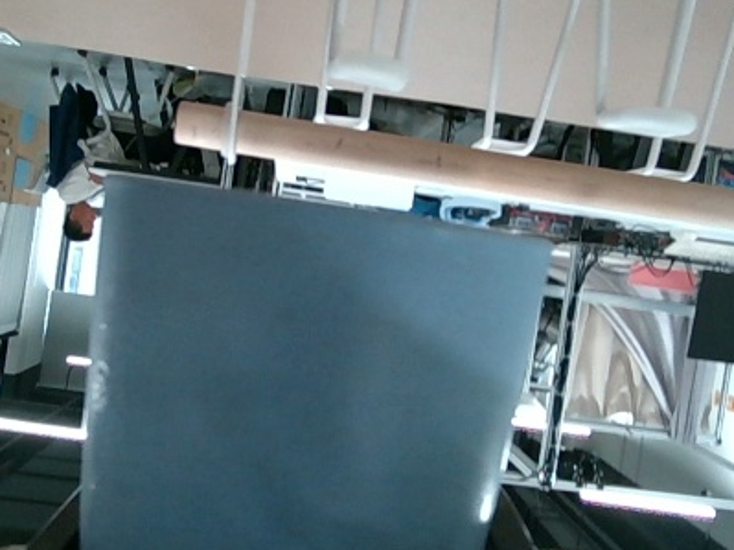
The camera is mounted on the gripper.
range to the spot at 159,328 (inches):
3.9
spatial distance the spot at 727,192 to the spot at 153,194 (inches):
8.3
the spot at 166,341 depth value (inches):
3.9
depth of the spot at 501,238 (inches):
4.1
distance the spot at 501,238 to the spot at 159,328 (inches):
2.0
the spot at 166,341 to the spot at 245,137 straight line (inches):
5.2
